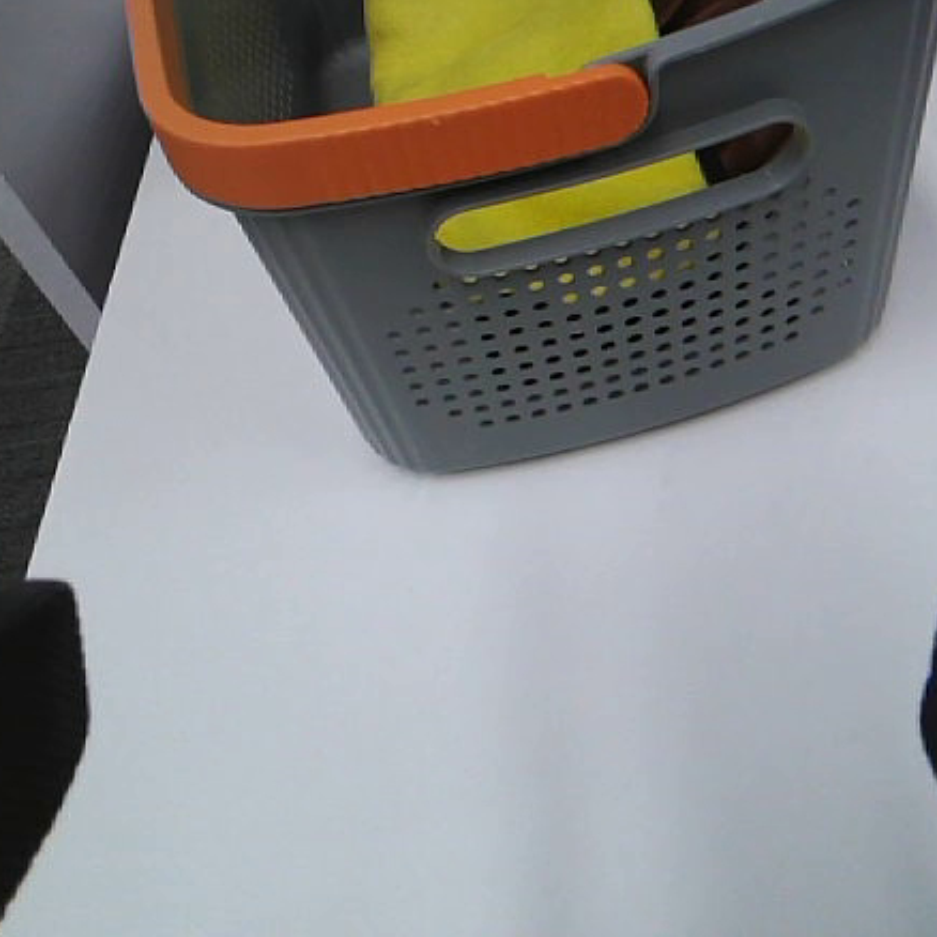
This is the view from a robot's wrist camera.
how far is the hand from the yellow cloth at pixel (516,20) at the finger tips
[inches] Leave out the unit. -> 16.4
